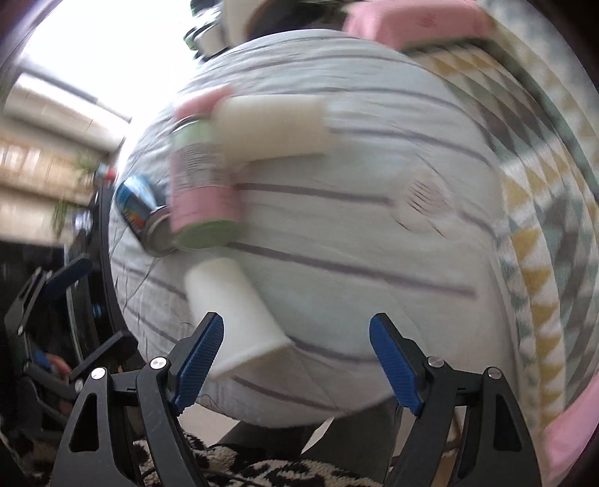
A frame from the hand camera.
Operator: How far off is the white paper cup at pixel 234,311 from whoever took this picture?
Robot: 16.3 centimetres
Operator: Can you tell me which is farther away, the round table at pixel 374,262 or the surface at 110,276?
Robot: The surface at 110,276
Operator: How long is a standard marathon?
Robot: About 42.2 kilometres
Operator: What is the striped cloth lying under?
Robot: The striped cloth is under the white cups and the cans.
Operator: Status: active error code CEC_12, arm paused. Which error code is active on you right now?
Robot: The active error code is CEC_12.
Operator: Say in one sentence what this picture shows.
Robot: The picture shows a gripper with blue-padded fingers above a cloth-covered table with white cups and cans on it.
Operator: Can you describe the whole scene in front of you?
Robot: I see a table covered with a pale cloth with dark stripes, holding white cups, a pink and green can and a blue can. My two gripper fingers with blue pads reach in from the bottom of the view. To the right there is a fabric with a triangle pattern in grey, yellow and white, along with some pink items.
